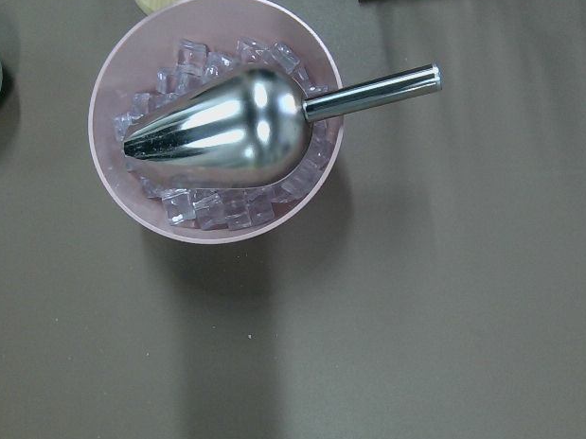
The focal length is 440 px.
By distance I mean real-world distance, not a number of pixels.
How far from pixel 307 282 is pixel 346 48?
23.0cm

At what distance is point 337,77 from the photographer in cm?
32.6

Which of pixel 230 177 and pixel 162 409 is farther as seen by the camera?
pixel 162 409

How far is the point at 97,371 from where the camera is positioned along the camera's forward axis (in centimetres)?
41.1

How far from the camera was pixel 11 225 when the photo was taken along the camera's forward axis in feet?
1.43

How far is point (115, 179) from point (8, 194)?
6.95 inches

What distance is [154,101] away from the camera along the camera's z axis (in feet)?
1.24

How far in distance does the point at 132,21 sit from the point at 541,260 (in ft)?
1.51

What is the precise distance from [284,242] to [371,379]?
14.5cm

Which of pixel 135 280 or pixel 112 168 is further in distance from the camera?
pixel 135 280

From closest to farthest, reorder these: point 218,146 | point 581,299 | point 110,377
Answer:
1. point 218,146
2. point 581,299
3. point 110,377

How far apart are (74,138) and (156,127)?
0.527 ft

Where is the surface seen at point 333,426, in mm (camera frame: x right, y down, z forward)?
(36, 182, 385)

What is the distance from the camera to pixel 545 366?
37.5cm

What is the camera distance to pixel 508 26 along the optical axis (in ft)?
1.36

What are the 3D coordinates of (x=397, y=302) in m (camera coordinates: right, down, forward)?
(0.094, 0.074, 0.393)

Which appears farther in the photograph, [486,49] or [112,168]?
[486,49]

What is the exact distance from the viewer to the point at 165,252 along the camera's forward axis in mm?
419

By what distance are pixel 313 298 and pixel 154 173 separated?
17.7 centimetres

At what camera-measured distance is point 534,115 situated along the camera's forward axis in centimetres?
40.2

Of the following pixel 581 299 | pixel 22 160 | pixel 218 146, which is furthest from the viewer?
pixel 22 160

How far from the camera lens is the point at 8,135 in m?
0.45

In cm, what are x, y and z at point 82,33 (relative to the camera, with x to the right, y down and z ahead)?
(-22.0, -19.5, 45.7)
